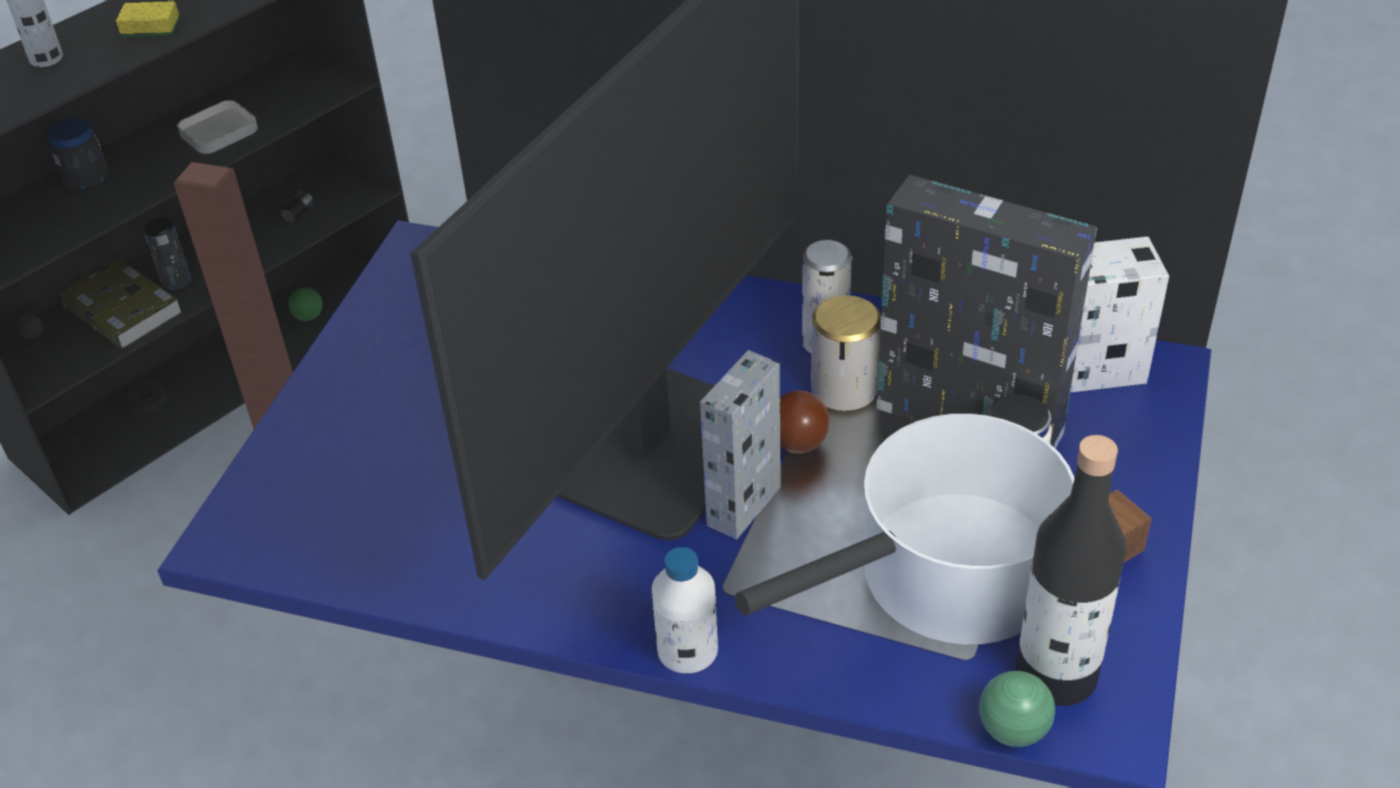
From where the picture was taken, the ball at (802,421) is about 1.7 metres away.
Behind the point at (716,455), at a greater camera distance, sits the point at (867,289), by 0.6 metres.
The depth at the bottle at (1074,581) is 1.4 metres.
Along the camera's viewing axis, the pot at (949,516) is 1.7 metres out.
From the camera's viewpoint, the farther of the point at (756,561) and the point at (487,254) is the point at (756,561).
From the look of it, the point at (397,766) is 2.5 metres from the camera.
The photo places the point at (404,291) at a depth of 2.0 metres.
